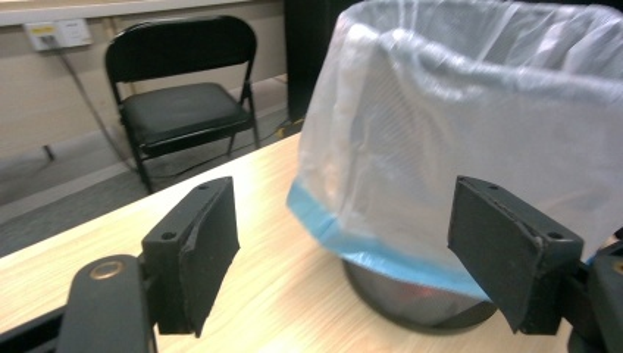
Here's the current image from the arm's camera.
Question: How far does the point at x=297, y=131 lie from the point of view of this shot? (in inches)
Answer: 71.5in

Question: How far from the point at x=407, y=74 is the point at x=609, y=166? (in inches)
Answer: 4.1in

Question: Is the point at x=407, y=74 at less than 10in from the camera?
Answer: Yes

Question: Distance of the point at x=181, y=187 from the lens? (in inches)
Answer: 18.9in

